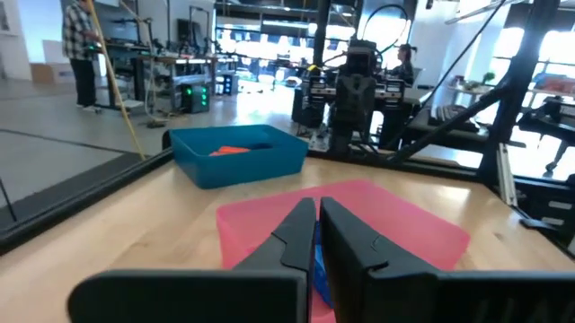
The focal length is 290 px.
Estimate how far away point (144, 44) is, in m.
4.16
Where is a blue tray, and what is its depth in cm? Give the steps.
Location: (274, 158)
Opposite edges: (175, 160), (306, 152)
Apparent size = sqrt((306 - 175)^2 + (160 - 152)^2) = 131 px
Real size ≈ 27.0 cm
Distance = focal length * real size / apparent size = 290 * 27.0 / 131 = 59.8 cm
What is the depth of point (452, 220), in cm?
51.5
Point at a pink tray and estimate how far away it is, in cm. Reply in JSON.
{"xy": [248, 219], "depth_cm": 36.9}
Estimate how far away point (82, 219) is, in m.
0.40
